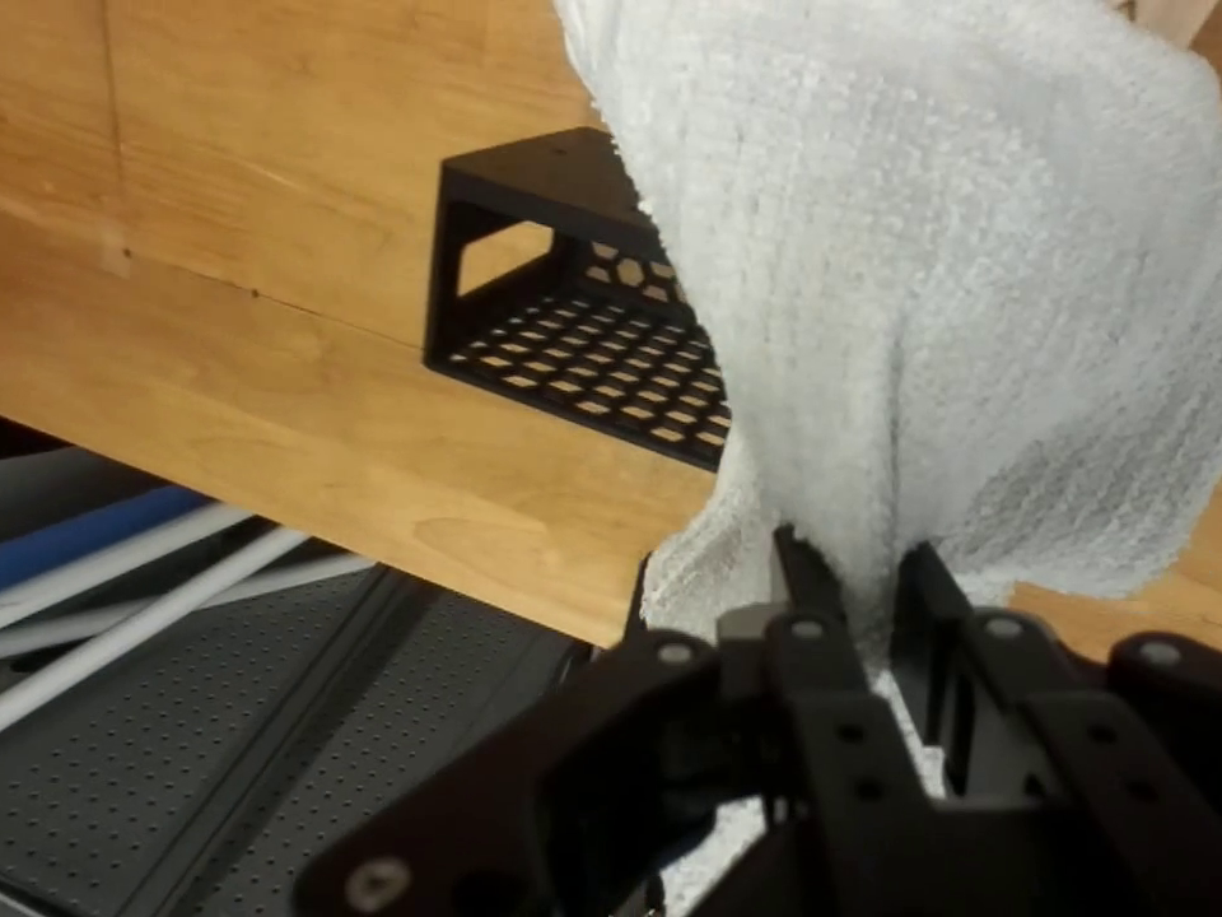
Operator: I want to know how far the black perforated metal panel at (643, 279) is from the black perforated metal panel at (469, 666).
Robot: Approx. 1.018 m.
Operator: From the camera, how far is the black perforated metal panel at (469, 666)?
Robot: Approx. 1.331 m.
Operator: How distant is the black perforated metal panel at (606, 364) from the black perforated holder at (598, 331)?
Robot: Approx. 0.031 m.
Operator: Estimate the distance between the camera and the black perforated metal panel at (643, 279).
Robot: Approx. 0.429 m.
